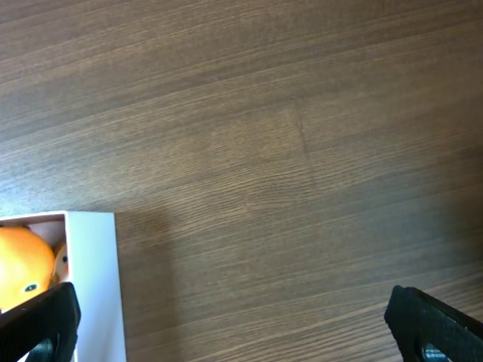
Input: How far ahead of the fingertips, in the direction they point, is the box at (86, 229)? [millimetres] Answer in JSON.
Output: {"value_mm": 156}
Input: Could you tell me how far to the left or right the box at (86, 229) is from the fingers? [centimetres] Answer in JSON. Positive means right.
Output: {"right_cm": -13.1}
